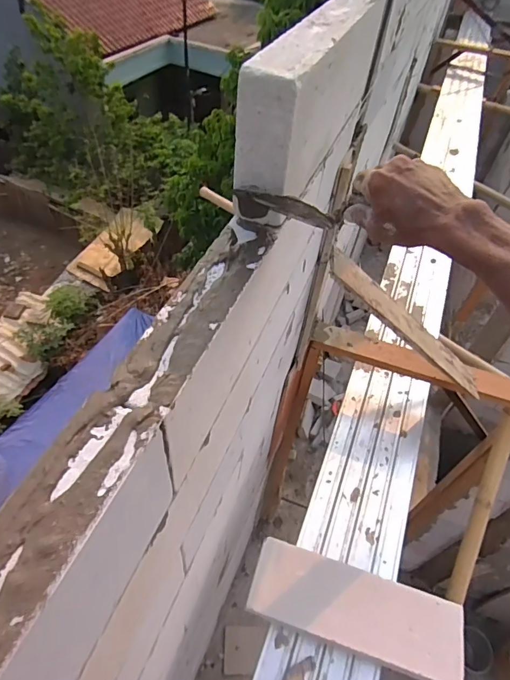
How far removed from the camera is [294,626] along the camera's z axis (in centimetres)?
115.3

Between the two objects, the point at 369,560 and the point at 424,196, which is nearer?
the point at 424,196

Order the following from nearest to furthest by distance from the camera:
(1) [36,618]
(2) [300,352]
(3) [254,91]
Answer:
(1) [36,618] → (3) [254,91] → (2) [300,352]

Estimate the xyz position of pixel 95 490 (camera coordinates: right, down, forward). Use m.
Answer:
(-0.132, 0.125, 0.359)

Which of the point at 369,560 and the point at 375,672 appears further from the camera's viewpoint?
the point at 369,560

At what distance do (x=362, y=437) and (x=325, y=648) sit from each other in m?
0.681

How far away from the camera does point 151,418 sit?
40.6 centimetres

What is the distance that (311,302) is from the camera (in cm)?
133.9

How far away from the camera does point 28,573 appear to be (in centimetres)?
31.5

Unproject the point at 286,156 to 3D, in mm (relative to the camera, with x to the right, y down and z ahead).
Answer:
(40, -234, 546)

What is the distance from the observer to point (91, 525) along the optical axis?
0.343 meters

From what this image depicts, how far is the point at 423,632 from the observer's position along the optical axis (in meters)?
1.161

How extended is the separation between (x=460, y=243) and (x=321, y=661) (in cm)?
120.5

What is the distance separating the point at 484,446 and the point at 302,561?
3.511 ft

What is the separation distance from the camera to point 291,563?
1.234 m

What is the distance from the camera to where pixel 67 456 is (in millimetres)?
376

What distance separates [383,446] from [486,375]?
1.480 ft

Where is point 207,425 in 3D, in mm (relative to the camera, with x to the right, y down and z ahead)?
(-67, 119, 599)

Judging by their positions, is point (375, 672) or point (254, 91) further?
point (375, 672)

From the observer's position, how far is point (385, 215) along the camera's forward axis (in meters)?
0.435

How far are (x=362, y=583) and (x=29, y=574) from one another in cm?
114.9

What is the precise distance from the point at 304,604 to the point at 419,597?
1.079 feet

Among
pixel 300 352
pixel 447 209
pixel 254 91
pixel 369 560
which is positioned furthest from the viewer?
pixel 300 352
